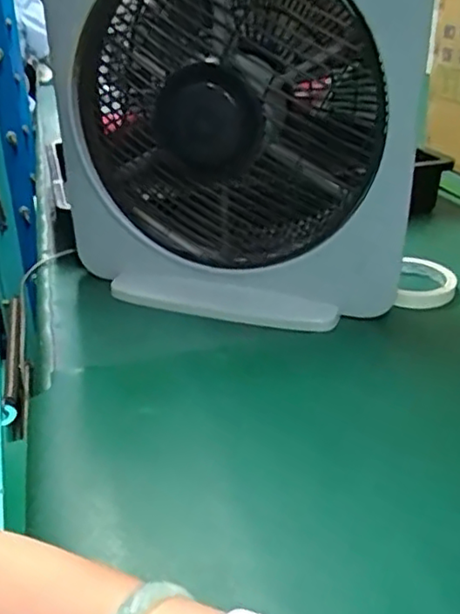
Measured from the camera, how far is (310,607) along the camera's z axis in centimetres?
42.7

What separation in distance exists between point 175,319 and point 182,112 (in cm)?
21.5

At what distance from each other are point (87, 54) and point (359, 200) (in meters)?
0.307

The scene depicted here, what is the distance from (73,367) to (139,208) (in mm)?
187

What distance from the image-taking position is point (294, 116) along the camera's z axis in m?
0.573

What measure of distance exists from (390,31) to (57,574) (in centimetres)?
49.0

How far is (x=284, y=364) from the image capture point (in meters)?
0.614

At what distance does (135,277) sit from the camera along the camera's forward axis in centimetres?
71.0

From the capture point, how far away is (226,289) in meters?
0.675

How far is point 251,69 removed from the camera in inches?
21.76

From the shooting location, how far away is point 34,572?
0.333 m

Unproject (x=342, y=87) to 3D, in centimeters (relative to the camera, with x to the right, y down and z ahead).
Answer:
(10.0, -19.5, 56.3)

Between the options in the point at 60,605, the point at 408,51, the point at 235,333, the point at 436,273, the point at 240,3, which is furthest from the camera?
the point at 436,273

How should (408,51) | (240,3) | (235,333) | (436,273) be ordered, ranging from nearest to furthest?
(240,3) → (408,51) → (235,333) → (436,273)

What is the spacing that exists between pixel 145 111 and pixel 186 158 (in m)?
0.063

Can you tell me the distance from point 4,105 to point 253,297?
462 mm

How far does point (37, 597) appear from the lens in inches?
12.65

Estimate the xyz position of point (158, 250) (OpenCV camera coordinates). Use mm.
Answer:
(-79, -62, 690)

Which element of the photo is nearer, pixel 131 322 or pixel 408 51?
pixel 408 51

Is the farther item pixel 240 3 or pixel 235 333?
pixel 235 333

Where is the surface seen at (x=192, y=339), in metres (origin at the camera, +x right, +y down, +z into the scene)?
(-0.038, 0.033, 0.644)

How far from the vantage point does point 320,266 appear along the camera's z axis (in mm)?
659

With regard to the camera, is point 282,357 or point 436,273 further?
point 436,273
